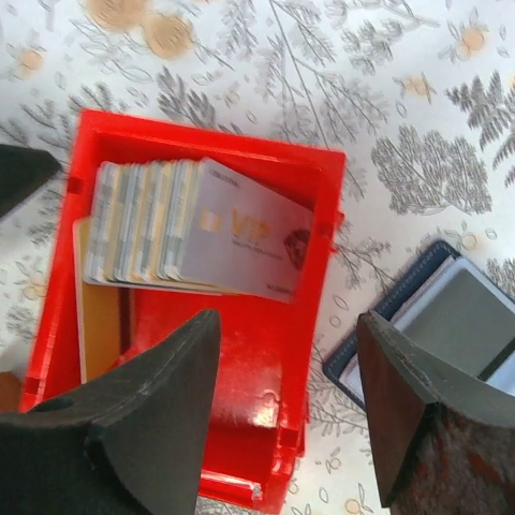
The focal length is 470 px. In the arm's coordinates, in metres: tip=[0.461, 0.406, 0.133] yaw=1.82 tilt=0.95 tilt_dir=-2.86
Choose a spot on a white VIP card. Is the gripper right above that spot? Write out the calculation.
White VIP card: pixel (249, 235)
Going straight down, the gripper lands at: (294, 313)
Offset right in the picture ~ -0.022 m
Offset up in the picture ~ 0.038 m
Picture right, in the arm's axes = (cos(yaw), sin(yaw)) = (cos(1.82), sin(1.82)) = (-0.247, 0.969)
Picture up, in the arm's axes = (-sin(yaw), cos(yaw)) = (-0.969, -0.247)
Move = offset right * picture right + offset up * picture up = -0.022 * (-0.247, 0.969) + 0.038 * (-0.969, -0.247) = (-0.031, -0.031) m
New position = tip + move = (0.461, 0.406) + (-0.031, -0.031) = (0.430, 0.375) m
Length of the move = sqrt((-0.031)**2 + (-0.031)**2) = 0.044 m
Lined up (within 0.02 m)? 0.044 >= 0.02, so no
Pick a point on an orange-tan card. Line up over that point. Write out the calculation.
Orange-tan card: pixel (100, 319)
Going straight down, the gripper lands at: (294, 313)
Offset right in the picture ~ -0.094 m
Offset up in the picture ~ -0.003 m
Picture right, in the arm's axes = (cos(yaw), sin(yaw)) = (cos(1.82), sin(1.82)) = (-0.247, 0.969)
Picture up, in the arm's axes = (-sin(yaw), cos(yaw)) = (-0.969, -0.247)
Move = offset right * picture right + offset up * picture up = -0.094 * (-0.247, 0.969) + (-0.003) * (-0.969, -0.247) = (0.026, -0.090) m
New position = tip + move = (0.461, 0.406) + (0.026, -0.090) = (0.487, 0.316) m
Length of the move = sqrt(0.026**2 + (-0.090)**2) = 0.094 m
Lined up before the move (within 0.02 m)? 0.094 >= 0.02, so no
